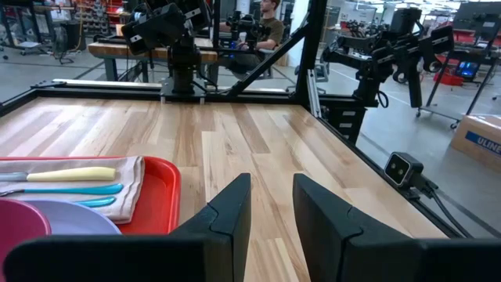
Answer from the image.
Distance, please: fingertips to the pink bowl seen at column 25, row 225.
Roughly 8.4 inches.
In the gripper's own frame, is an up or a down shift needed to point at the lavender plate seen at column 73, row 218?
Down.
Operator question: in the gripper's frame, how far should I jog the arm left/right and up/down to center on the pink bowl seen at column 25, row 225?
Left 7.4 inches, down 2.9 inches.
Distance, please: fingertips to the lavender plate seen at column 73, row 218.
Roughly 10.3 inches.
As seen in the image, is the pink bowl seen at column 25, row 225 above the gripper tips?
No.
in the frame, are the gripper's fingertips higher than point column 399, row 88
No.
